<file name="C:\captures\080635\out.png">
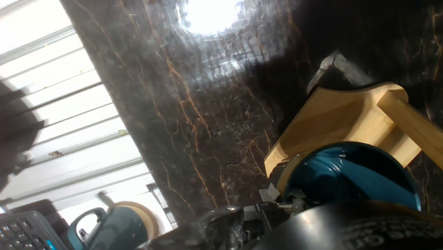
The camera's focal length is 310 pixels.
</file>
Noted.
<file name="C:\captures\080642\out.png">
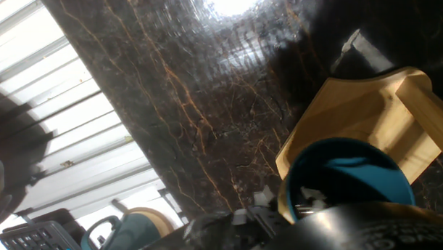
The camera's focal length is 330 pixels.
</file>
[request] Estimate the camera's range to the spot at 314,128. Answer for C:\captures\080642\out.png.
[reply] about 0.371 m
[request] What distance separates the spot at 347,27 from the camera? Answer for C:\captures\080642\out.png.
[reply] about 0.322 m
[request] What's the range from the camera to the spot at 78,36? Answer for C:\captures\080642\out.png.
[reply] about 0.373 m
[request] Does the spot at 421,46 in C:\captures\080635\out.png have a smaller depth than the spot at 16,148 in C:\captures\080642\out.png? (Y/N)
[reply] Y
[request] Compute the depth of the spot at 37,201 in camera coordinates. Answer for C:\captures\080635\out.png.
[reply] about 0.473 m
